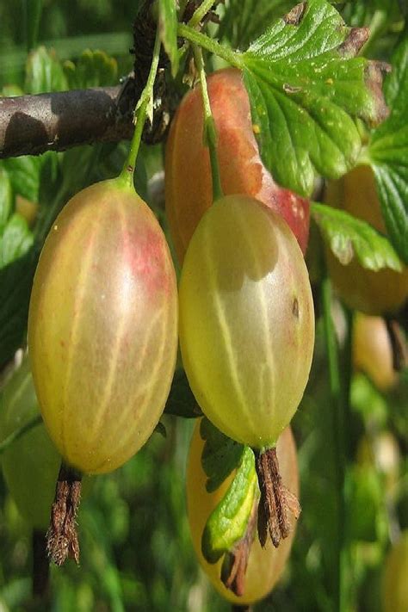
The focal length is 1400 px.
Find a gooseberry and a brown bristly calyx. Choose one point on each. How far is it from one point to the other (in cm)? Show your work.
Gooseberry: pixel (103, 328), depth: about 11.4 cm
Brown bristly calyx: pixel (274, 500), depth: about 11.8 cm
Offset in the image plane: about 2.0 cm
Depth offset = 11.8 - 11.4 = 0.4 cm
Total distance = sqrt(offset in the image plane^2 + depth offset^2) = sqrt(2.0^2 + 0.4^2) = 2.0 cm
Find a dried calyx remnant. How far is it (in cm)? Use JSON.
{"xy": [64, 517], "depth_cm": 11.6}
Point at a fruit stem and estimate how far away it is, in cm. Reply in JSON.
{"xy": [141, 115], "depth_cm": 12.1}
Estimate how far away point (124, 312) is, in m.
0.115
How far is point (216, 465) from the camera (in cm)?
13.7
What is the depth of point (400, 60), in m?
0.167
